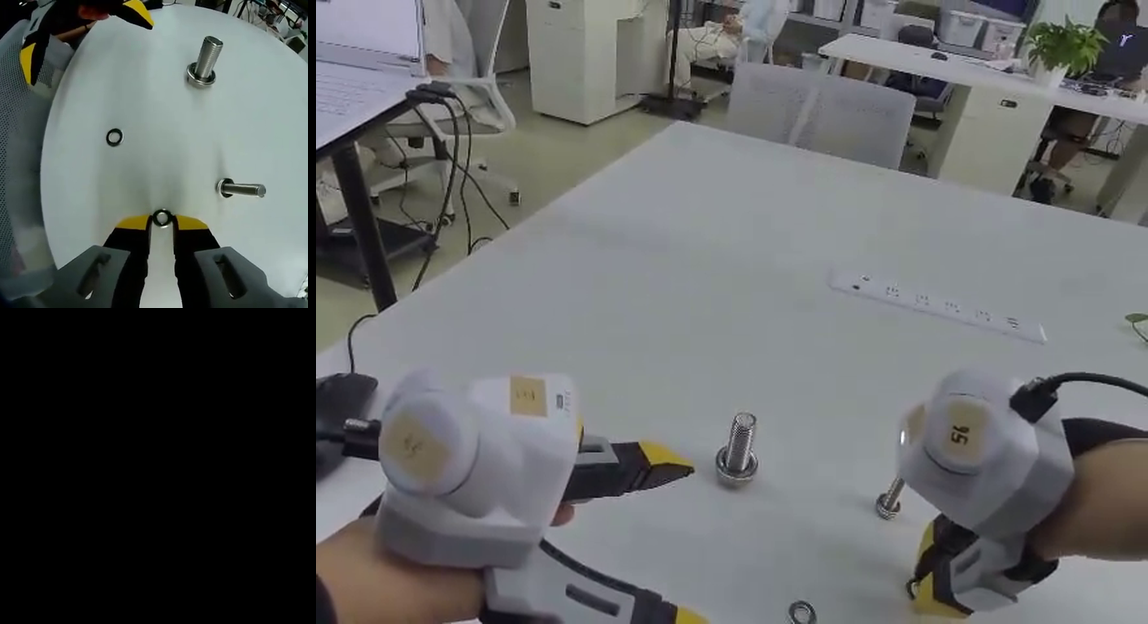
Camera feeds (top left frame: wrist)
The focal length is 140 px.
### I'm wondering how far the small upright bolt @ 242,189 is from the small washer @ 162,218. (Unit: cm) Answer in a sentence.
In the real scene, the small washer @ 162,218 and the small upright bolt @ 242,189 are separated by 7.7 centimeters, point to point.

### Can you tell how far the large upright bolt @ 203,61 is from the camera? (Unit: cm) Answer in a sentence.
The large upright bolt @ 203,61 lies at roughly 11.0 centimeters from the camera.

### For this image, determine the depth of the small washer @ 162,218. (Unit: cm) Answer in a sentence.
The small washer @ 162,218 appears at a camera distance of 12.0 centimeters.

